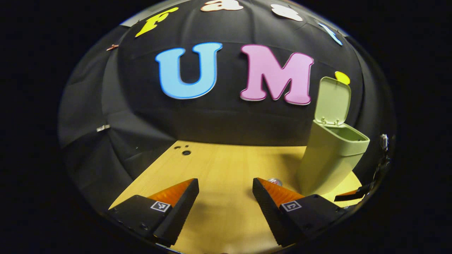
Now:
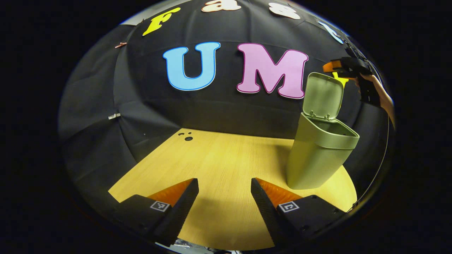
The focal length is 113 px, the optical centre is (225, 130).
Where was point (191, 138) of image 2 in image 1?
[189, 152]
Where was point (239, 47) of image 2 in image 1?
[243, 49]
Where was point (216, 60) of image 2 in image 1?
[217, 63]
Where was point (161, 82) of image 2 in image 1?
[153, 89]
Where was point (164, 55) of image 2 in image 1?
[157, 57]
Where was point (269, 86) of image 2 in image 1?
[276, 93]
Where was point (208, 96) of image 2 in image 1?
[207, 104]
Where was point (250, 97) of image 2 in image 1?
[254, 105]
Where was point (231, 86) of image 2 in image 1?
[233, 93]
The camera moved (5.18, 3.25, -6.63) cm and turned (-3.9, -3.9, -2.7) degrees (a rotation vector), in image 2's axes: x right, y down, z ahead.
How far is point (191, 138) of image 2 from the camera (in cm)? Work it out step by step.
Match in image 1: (189, 152)
Lens distortion: small
Corrected for the turn = (189, 152) rotated by (3.9, 3.9, 2.7) degrees = (197, 142)
Shift in x = 197 − 191 = 6 px, too small to triangulate
Estimated depth ≈ 71.0 cm
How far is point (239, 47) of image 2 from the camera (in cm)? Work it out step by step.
Match in image 1: (243, 49)
Lens distortion: too large to triangulate
Estimated depth ≈ 40.2 cm
